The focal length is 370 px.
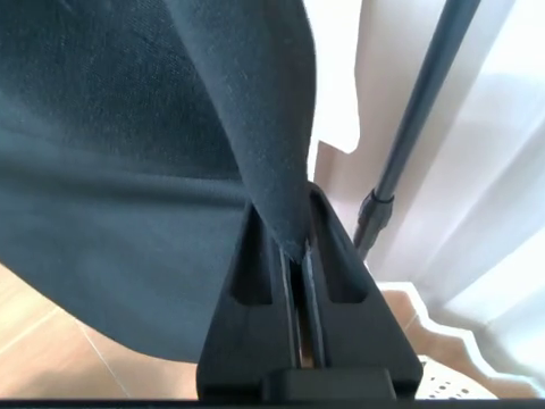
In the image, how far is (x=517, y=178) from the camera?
0.698 meters

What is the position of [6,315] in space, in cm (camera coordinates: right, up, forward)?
(-86.8, -36.1, 114.8)

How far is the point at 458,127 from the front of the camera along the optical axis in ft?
2.267

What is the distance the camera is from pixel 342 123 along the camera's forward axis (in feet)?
1.927

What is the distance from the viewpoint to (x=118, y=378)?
1054 mm

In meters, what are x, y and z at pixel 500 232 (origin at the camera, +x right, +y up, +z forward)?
(0.481, -0.059, 0.787)

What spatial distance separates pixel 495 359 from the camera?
1083 mm

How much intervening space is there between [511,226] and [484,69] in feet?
1.106

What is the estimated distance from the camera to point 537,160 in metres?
0.646

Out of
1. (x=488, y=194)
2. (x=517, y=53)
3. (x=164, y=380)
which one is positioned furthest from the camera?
(x=164, y=380)

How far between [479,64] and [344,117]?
23.6 centimetres

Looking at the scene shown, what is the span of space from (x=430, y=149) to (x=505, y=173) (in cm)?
14.2

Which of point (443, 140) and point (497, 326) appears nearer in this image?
point (443, 140)

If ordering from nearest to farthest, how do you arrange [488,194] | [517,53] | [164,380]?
[517,53]
[488,194]
[164,380]

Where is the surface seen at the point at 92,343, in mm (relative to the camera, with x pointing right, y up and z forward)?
(-557, -431, 1106)

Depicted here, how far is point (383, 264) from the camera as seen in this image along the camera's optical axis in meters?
1.146

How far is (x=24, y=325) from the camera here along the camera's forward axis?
1.131 meters

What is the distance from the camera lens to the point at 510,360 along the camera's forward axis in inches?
40.82

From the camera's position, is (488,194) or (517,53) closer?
(517,53)

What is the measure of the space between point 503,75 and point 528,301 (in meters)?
0.551

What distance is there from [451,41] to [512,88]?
46.7 cm

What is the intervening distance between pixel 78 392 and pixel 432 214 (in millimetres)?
1074

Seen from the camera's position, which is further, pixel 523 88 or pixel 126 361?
pixel 126 361
